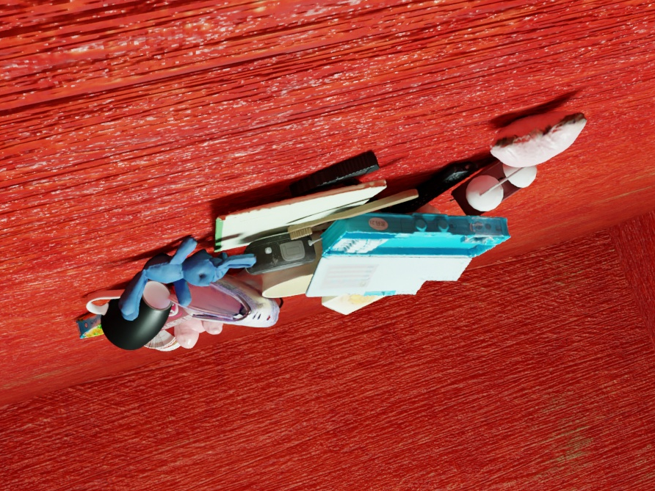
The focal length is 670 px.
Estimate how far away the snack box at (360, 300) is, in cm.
104.4
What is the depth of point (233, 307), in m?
1.106
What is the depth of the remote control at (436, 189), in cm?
90.5
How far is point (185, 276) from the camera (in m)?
0.804
